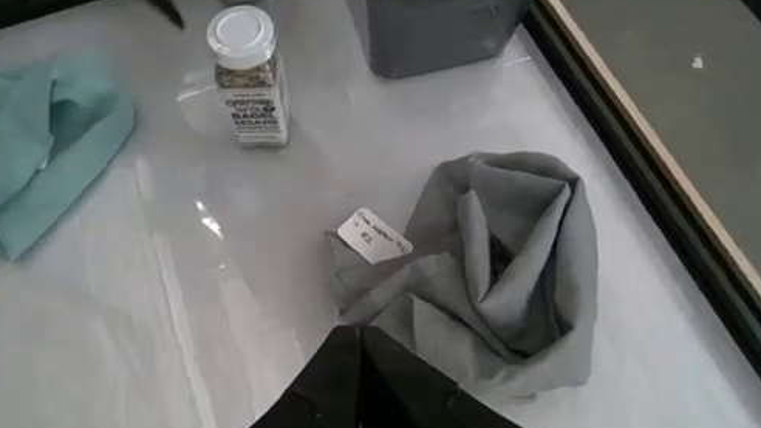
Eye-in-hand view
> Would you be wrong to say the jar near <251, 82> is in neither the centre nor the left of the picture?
yes
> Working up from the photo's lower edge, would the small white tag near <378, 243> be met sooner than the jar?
yes
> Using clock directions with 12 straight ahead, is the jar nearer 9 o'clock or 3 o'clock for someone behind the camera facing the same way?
9 o'clock
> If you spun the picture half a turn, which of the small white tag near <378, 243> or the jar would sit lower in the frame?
the jar
